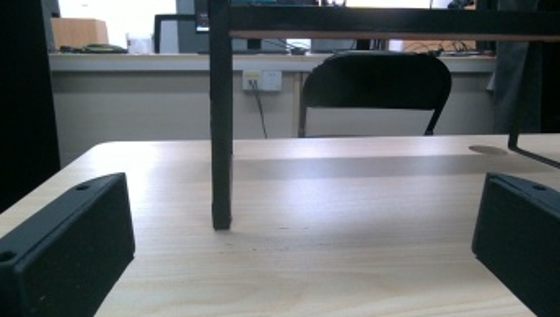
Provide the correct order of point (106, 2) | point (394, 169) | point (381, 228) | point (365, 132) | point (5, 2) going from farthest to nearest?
1. point (106, 2)
2. point (365, 132)
3. point (5, 2)
4. point (394, 169)
5. point (381, 228)

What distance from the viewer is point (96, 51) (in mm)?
1509

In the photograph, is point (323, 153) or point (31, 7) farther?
point (31, 7)

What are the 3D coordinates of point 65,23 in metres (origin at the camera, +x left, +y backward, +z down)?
(2.019, -3.250, -1.275)

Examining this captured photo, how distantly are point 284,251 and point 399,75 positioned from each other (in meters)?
0.91

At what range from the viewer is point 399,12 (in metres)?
0.27

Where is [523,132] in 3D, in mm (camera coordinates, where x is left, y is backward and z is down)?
(-928, -1379, -99)

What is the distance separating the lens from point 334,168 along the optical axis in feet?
1.40

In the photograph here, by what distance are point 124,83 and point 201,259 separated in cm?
137.3

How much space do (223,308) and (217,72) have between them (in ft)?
0.54

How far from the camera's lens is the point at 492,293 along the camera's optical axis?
214 mm

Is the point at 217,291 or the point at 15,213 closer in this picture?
the point at 217,291

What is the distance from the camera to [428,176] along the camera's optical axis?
40.7 centimetres

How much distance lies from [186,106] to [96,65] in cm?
38.2

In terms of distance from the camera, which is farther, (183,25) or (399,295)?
(183,25)

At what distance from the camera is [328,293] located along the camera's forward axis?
0.700 ft

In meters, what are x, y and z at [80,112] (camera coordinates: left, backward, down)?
(0.828, -1.434, -0.189)

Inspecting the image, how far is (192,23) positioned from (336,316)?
180.5 centimetres

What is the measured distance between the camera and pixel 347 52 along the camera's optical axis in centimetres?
101.0

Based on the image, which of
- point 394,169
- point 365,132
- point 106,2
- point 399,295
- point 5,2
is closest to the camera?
point 399,295

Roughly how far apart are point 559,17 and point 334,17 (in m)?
0.18

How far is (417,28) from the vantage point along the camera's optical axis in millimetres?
277

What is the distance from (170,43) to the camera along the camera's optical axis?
215.5 centimetres
